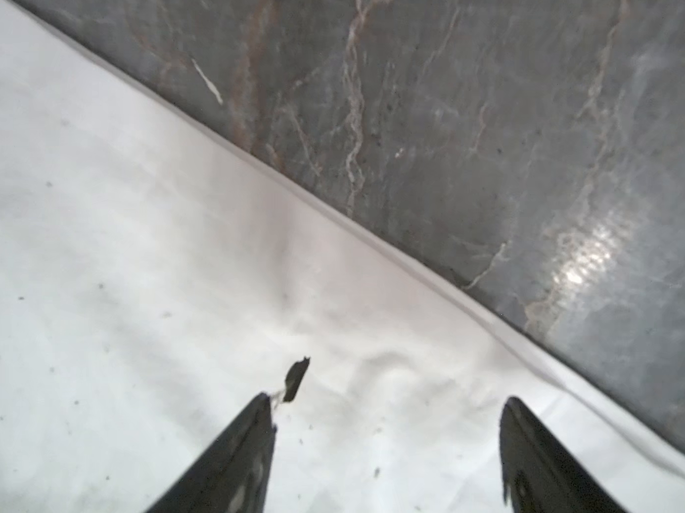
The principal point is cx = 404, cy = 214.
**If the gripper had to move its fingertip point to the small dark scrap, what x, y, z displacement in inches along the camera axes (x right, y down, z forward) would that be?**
(-1.4, 0.3, 1.4)

